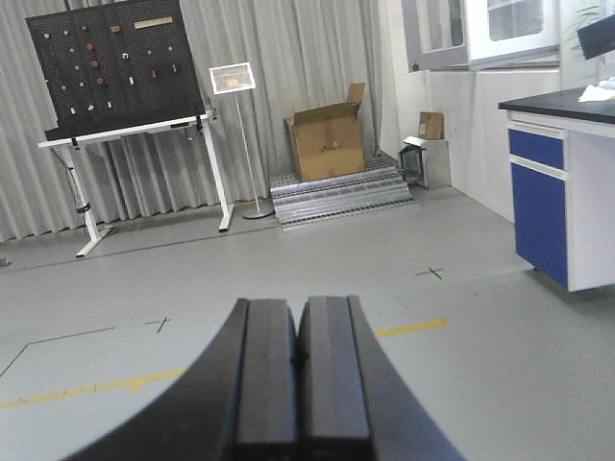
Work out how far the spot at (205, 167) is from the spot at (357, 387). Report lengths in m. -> 4.06
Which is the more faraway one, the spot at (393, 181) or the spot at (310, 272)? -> spot at (393, 181)
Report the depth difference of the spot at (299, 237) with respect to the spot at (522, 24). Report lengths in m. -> 1.14
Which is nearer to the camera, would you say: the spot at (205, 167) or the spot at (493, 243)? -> spot at (493, 243)
